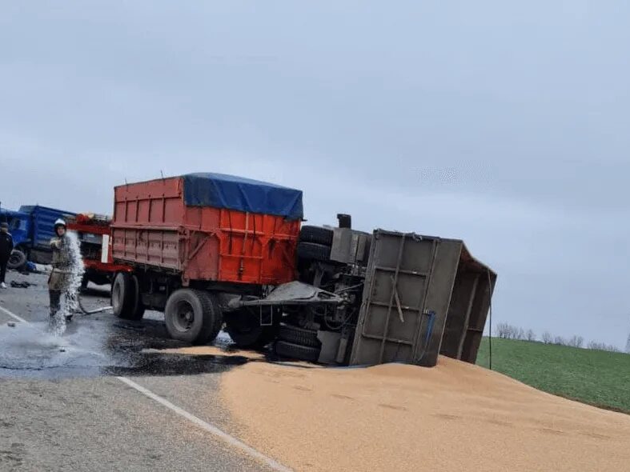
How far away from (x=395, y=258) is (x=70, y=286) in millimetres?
6093

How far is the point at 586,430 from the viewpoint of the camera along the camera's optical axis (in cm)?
731

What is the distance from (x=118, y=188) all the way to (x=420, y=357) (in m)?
7.87

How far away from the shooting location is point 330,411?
6.87m

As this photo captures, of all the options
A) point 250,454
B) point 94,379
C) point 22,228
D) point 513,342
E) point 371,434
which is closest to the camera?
point 250,454

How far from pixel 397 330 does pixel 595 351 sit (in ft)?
113

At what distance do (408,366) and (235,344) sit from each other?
3.87 m

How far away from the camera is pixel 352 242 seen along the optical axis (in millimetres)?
10877

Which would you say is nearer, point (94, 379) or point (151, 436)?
point (151, 436)

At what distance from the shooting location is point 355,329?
34.7ft

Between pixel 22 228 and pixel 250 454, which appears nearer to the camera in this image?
pixel 250 454

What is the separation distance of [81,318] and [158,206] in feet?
10.9

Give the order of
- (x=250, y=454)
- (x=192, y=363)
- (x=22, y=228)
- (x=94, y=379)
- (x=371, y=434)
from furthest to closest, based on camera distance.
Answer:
(x=22, y=228), (x=192, y=363), (x=94, y=379), (x=371, y=434), (x=250, y=454)

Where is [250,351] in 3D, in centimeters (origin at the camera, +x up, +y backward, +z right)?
(-205, -1151, -115)

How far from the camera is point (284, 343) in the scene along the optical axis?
11.0 meters

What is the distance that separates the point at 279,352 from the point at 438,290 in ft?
9.59

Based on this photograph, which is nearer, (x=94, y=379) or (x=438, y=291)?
(x=94, y=379)

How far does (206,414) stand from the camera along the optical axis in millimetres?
6228

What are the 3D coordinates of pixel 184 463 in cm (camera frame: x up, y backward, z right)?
(-166, -473, -95)

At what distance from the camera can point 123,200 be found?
14025 millimetres

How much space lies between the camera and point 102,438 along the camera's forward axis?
5091mm

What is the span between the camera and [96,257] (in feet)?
61.2

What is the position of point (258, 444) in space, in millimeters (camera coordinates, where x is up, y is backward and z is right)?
(-1737, -5421, -474)
